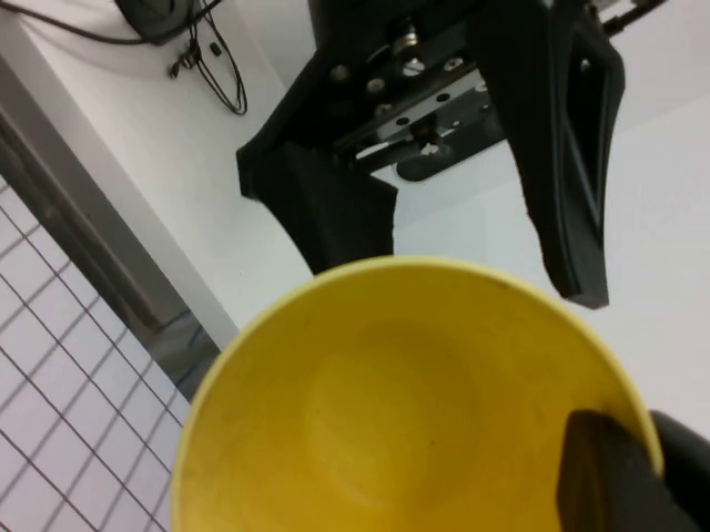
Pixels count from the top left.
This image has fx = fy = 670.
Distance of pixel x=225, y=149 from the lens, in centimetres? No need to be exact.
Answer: ~77 centimetres
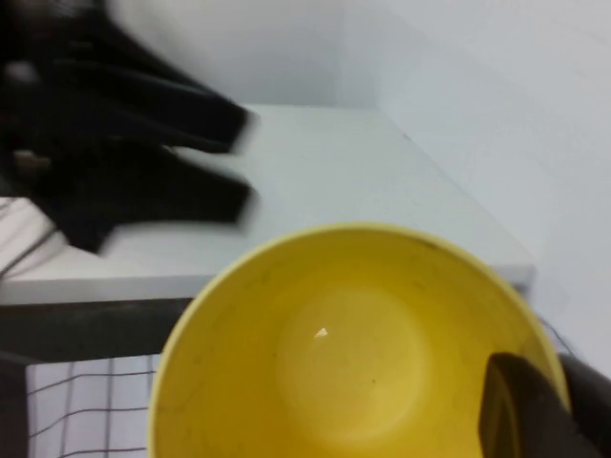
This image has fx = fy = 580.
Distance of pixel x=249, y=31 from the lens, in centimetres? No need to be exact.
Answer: ~109 centimetres
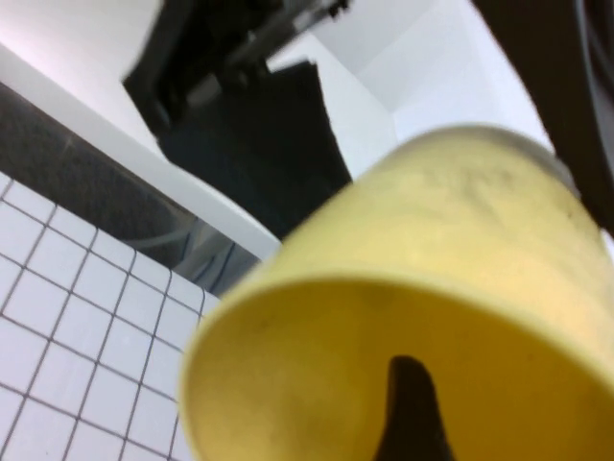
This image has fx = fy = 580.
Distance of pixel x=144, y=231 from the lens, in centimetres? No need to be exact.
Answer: ~135 centimetres
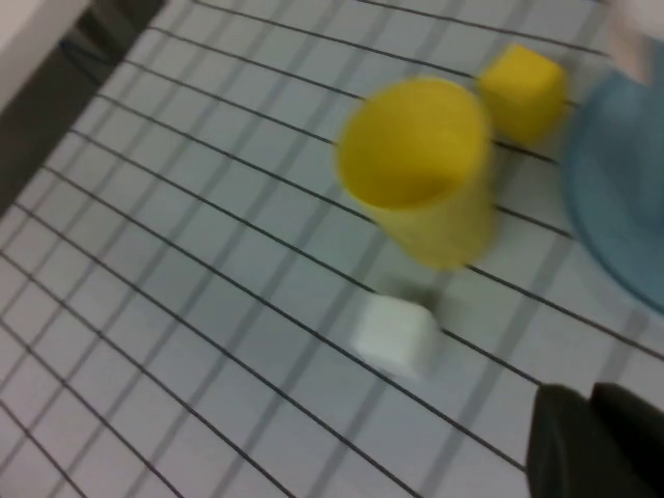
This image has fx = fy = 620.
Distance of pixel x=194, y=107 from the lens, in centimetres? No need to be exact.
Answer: ~48 centimetres
